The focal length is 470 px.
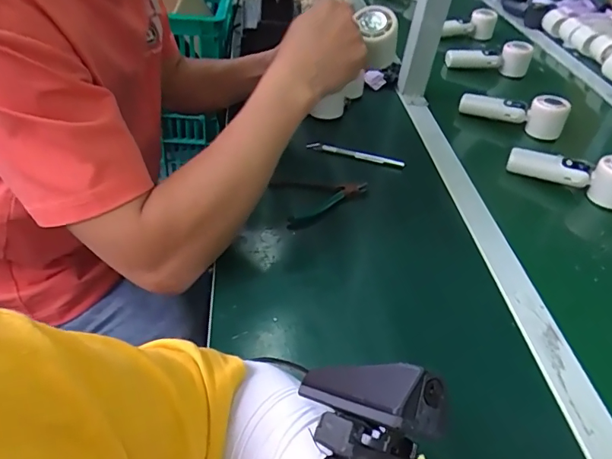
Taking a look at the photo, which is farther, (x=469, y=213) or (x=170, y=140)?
(x=170, y=140)

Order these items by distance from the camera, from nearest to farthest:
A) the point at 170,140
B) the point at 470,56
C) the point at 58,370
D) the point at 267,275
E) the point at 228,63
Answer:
the point at 58,370 → the point at 267,275 → the point at 228,63 → the point at 470,56 → the point at 170,140

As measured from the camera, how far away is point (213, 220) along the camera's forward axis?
428mm

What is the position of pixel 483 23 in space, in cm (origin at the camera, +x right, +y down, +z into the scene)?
(40.2, -46.9, 106.4)

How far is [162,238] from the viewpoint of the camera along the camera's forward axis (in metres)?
0.42

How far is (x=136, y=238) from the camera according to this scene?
0.42 meters

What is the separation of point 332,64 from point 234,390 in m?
0.32

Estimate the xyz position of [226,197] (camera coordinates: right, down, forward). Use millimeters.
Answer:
(-72, -29, 421)

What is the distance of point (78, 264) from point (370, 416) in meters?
0.54

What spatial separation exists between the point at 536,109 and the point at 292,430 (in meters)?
0.68

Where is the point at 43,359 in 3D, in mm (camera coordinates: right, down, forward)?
(-106, 52, 189)

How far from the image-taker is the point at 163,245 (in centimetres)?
42.7

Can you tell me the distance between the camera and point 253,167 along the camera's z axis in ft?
1.41

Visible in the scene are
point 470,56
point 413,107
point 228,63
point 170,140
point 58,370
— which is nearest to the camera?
point 58,370

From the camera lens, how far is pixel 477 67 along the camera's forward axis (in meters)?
0.94

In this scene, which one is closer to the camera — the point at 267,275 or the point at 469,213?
the point at 267,275

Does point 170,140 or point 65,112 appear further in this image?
point 170,140

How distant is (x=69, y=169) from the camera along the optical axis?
0.40m

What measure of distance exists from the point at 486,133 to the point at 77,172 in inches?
25.47

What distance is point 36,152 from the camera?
1.278 feet

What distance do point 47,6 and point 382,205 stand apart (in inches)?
16.50

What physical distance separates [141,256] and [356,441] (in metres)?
0.30

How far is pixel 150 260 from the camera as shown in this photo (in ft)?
1.42
